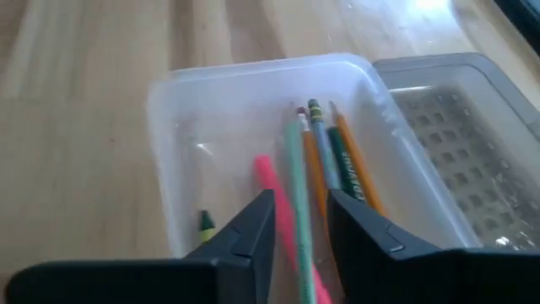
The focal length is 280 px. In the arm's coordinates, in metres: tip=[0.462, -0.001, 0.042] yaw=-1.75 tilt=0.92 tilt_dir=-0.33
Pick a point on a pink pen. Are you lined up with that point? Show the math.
Pink pen: pixel (283, 212)
Spot straight below the gripper: (280, 228)
Offset right in the picture ≈ 0.002 m
Offset up in the picture ≈ 0.008 m
Picture right, in the arm's axes = (cos(yaw), sin(yaw)) = (cos(-1.75), sin(-1.75)) = (-0.178, -0.984)
Picture up, in the arm's axes = (-sin(yaw), cos(yaw)) = (0.984, -0.178)
Move = offset right × picture right + offset up × picture up = 0.002 × (-0.178, -0.984) + 0.008 × (0.984, -0.178) = (0.008, -0.003) m
Goal = tip + move = (0.462, -0.001) + (0.008, -0.003) = (0.470, -0.004) m
Distance to move = √(0.008² + (-0.003)²) = 0.009 m
Lined up (within 0.02 m)? 0.009 < 0.02, so yes
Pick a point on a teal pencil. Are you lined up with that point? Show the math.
Teal pencil: pixel (297, 190)
Spot straight below the gripper: (280, 228)
Offset right in the picture ≈ 0.010 m
Offset up in the picture ≈ 0.022 m
Picture right, in the arm's axes = (cos(yaw), sin(yaw)) = (cos(-1.75), sin(-1.75)) = (-0.178, -0.984)
Picture up, in the arm's axes = (-sin(yaw), cos(yaw)) = (0.984, -0.178)
Move = offset right × picture right + offset up × picture up = 0.010 × (-0.178, -0.984) + 0.022 × (0.984, -0.178) = (0.020, -0.014) m
Goal = tip + move = (0.462, -0.001) + (0.020, -0.014) = (0.482, -0.015) m
Distance to move = √(0.020² + (-0.014)²) = 0.024 m
Lined up (within 0.02 m)? 0.024 ≥ 0.02, so no
